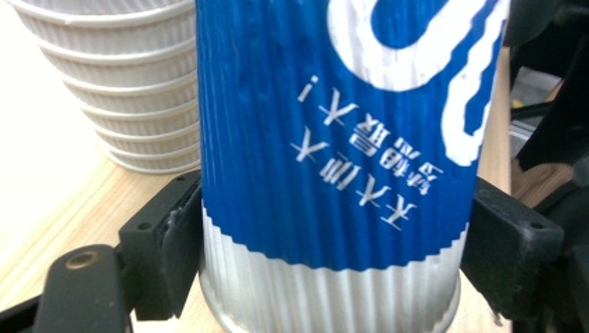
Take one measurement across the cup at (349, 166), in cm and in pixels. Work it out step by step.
Physical span ~ 5.2 cm
Edge pixels: (202, 166), (475, 166)
Apparent span = 475 - 202 = 273 px
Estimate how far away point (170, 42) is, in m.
0.109
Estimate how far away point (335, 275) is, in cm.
5.3
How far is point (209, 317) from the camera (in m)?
0.132
